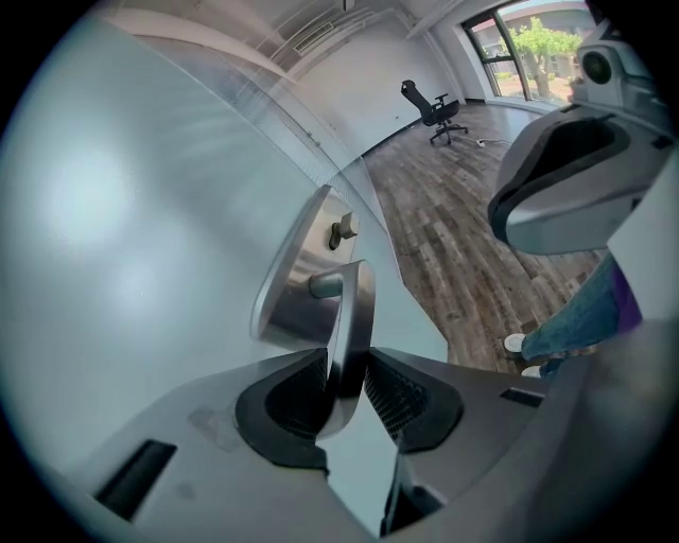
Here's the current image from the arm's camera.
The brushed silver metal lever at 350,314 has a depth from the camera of 0.09 metres.
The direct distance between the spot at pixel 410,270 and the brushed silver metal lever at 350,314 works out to 1.25 metres.
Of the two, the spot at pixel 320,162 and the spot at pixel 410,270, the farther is the spot at pixel 410,270.
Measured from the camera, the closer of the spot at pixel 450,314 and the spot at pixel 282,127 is the spot at pixel 282,127.
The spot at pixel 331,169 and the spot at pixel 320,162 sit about 0.13 metres from each other.
